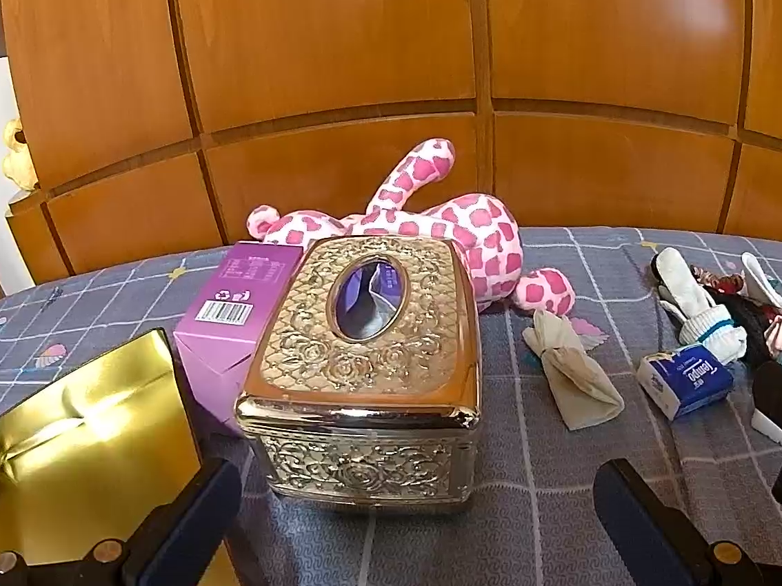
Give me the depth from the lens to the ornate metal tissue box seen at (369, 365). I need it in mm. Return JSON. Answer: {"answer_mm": 201}
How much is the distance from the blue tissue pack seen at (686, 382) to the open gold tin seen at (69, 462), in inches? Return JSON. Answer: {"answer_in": 20.8}
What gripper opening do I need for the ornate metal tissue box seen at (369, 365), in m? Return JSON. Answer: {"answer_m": 0.118}
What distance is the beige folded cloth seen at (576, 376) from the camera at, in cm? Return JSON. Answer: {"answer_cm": 27.6}
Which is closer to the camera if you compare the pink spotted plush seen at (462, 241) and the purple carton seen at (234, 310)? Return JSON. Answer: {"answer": "purple carton"}
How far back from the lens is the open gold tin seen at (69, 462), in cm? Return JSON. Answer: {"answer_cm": 28.1}
